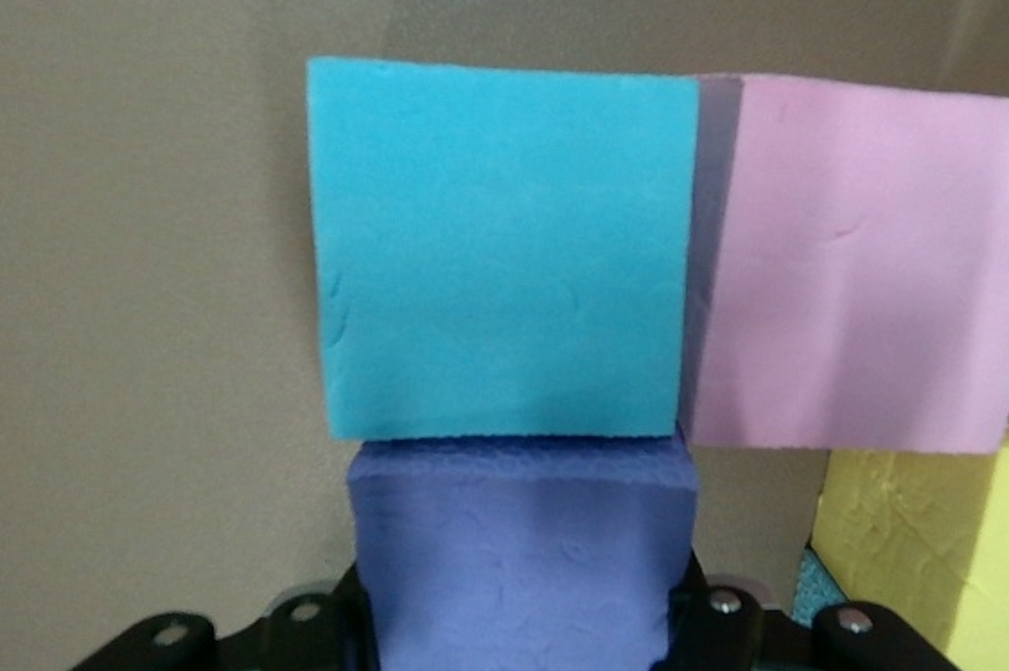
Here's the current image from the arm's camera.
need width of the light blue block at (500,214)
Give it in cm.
Around 5.5 centimetres, I'd say.
